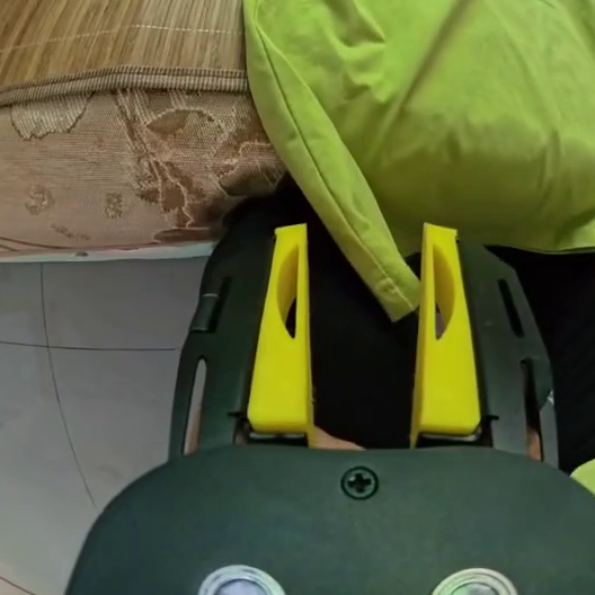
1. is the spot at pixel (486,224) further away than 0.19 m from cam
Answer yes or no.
yes
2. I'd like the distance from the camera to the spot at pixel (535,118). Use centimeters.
27.9 cm
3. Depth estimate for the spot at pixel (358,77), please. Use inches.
9.3 in
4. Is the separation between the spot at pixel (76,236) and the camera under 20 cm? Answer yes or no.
no
